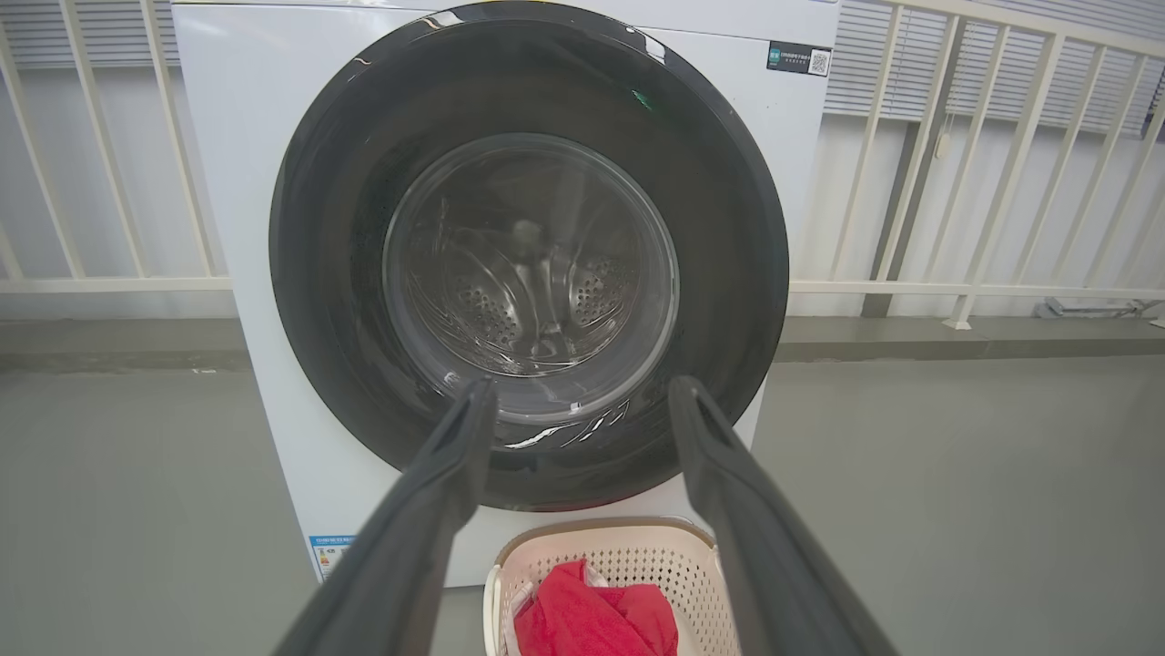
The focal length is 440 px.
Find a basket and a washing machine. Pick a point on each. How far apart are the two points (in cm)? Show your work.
Basket: at (641, 549), depth ≈ 62.2 cm
Washing machine: at (507, 171), depth ≈ 45.2 cm
Offset across the image ≈ 49.2 cm
Depth offset = 62.2 - 45.2 = 17.0 cm
Distance = sqrt(offset across the image^2 + depth offset^2) = sqrt(49.2^2 + 17.0^2) = 52.1 cm
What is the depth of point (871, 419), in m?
1.257
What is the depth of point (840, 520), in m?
0.873
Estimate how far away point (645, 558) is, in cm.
62.5
